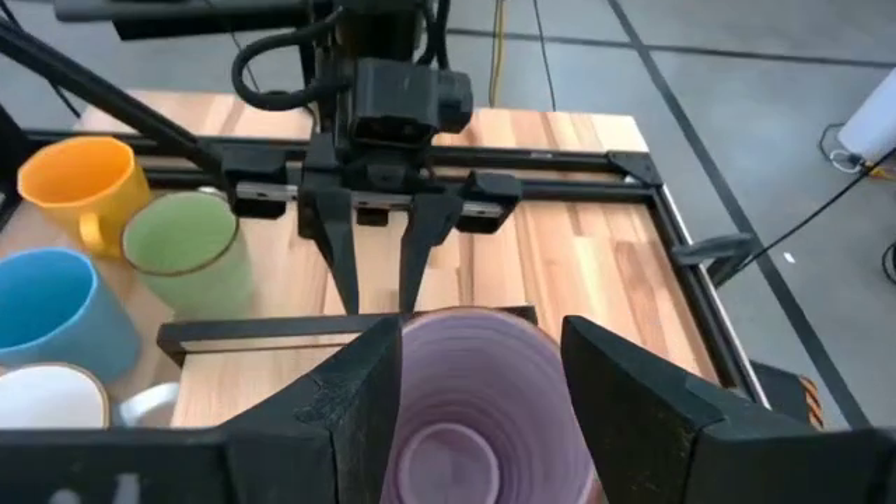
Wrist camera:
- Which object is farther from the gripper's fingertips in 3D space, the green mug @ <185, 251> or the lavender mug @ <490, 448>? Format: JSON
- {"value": "green mug"}
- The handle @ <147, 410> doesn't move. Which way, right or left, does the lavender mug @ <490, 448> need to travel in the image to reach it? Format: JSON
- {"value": "left"}
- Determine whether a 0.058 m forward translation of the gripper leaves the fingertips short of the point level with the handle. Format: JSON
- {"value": true}
